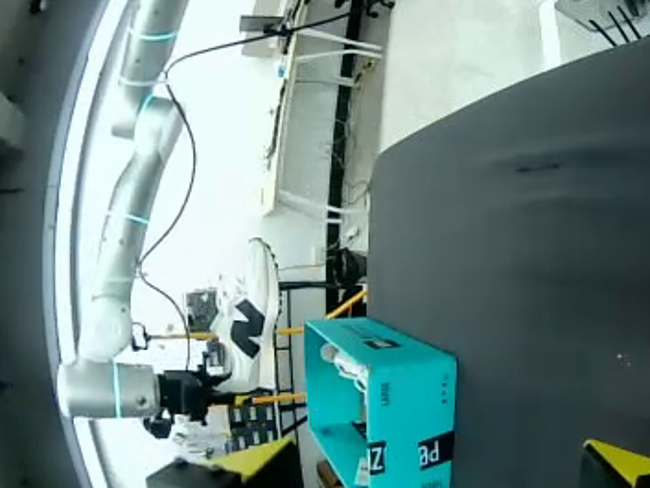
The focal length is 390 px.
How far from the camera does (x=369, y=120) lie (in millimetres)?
3097

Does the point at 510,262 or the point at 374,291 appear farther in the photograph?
the point at 374,291

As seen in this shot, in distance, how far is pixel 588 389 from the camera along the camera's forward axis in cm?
32.5

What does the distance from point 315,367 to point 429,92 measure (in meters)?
1.886

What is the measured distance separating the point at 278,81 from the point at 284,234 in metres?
1.347

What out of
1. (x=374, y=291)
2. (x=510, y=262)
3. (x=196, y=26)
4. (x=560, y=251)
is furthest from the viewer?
(x=196, y=26)

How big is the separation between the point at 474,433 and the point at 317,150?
334.7 cm

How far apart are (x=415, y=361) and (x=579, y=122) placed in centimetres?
41.4

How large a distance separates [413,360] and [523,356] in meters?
0.187

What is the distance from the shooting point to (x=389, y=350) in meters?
0.624

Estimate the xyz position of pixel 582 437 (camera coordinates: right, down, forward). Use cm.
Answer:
(27.8, 21.2, 31.9)

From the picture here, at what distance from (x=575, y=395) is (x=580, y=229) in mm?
191

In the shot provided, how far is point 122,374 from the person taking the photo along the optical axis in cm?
58.1

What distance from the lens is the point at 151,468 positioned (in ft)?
10.069

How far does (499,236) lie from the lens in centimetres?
49.1

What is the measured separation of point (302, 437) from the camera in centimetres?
335.6

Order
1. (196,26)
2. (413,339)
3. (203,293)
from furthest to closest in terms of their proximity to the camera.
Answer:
1. (196,26)
2. (203,293)
3. (413,339)

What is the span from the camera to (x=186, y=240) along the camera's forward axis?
319.7cm

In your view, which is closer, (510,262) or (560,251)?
(560,251)

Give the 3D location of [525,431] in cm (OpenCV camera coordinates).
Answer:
(25.2, 24.2, 40.9)

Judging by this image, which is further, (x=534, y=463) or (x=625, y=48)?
(x=534, y=463)

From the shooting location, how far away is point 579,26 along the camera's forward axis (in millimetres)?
1105

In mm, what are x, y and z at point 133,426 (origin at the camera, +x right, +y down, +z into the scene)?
(-1914, 1533, 3039)
